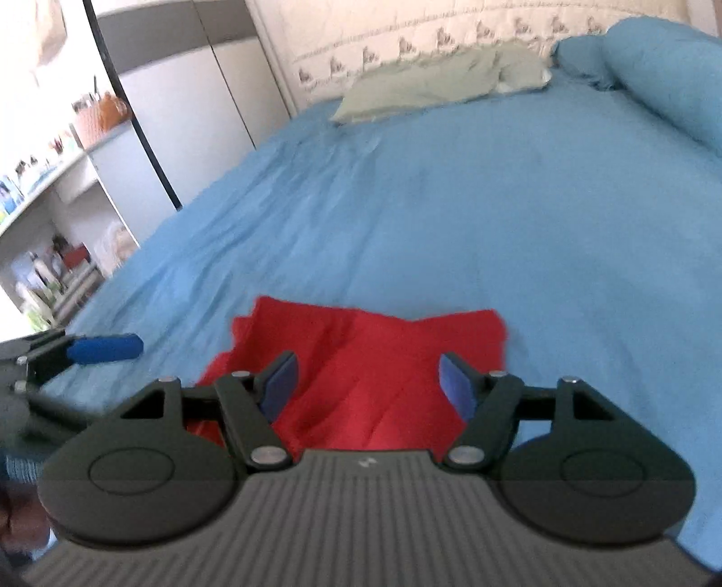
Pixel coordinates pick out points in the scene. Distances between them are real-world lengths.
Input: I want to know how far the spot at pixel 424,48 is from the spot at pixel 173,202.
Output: approximately 1009 mm
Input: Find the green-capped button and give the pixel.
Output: This photo doesn't show any green-capped button.
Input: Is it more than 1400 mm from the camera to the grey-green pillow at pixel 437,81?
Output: no
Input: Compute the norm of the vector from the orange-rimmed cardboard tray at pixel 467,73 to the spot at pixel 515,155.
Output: No orange-rimmed cardboard tray in view, so I can't say.
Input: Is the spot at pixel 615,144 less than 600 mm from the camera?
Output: yes
